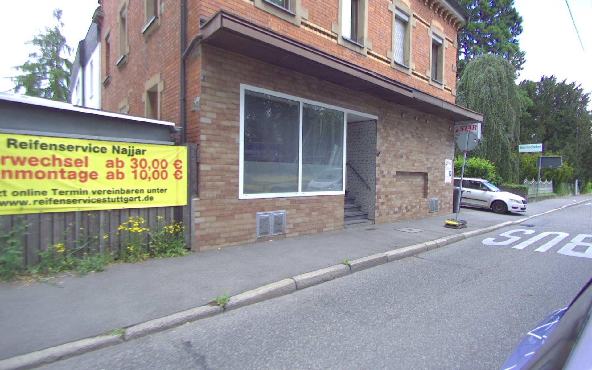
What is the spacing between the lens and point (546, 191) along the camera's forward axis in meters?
24.6

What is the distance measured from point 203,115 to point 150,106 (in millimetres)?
3323

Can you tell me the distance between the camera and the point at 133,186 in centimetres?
491

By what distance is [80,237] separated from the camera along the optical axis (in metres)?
4.44

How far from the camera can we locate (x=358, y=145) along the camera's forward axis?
953 cm

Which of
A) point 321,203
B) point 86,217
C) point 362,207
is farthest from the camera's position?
point 362,207

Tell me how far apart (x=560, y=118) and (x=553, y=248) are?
3754 centimetres

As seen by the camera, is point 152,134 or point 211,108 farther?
point 211,108

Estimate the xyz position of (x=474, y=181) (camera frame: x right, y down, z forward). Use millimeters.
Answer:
(9001, -7, 15072)

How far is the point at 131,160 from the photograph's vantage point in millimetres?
4877

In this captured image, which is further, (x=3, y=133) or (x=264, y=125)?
(x=264, y=125)

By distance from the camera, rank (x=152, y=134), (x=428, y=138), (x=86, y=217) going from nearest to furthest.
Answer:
(x=86, y=217) < (x=152, y=134) < (x=428, y=138)

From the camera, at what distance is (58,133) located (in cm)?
426

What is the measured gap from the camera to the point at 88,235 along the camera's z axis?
452 cm

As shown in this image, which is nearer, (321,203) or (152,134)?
(152,134)

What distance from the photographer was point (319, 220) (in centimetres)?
746

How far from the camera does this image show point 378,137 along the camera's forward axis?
355 inches

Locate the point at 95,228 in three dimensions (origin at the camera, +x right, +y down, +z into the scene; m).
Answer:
(-2.96, 0.67, 4.61)

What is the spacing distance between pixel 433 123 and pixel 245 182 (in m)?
8.16

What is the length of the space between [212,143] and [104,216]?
206 centimetres

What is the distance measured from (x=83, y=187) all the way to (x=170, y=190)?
1.25 m

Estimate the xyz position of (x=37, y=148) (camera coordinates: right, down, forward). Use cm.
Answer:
(-345, -43, 415)

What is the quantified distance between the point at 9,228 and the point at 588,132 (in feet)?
146
